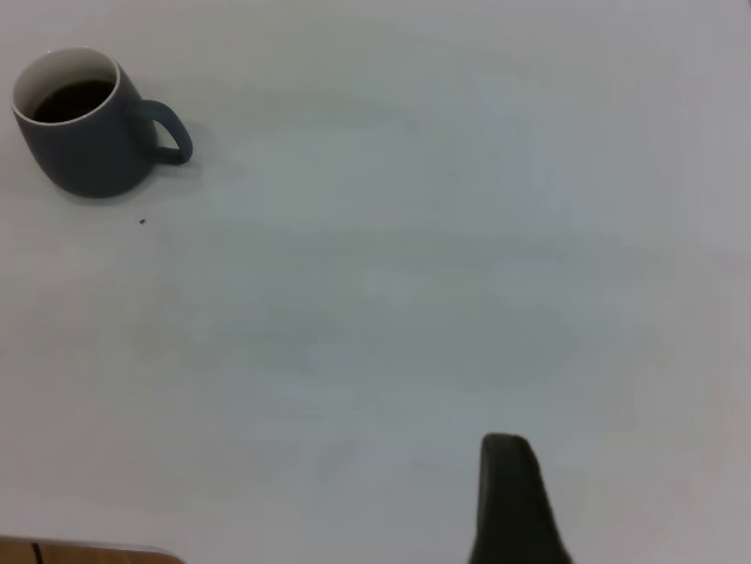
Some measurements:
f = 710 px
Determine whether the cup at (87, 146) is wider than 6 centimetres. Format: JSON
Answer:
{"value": true}
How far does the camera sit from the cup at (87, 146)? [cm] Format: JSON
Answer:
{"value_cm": 53.4}
